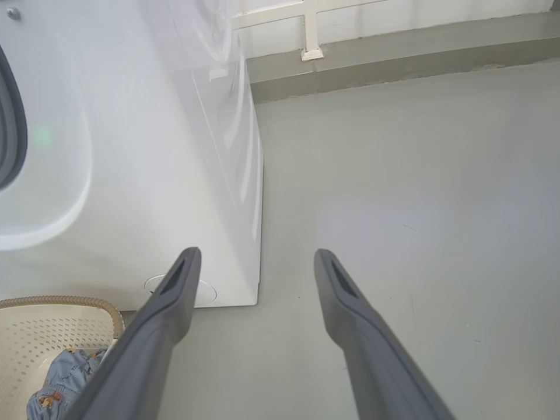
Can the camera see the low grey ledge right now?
yes
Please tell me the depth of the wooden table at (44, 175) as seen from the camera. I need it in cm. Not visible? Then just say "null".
null
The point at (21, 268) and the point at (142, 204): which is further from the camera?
point at (21, 268)
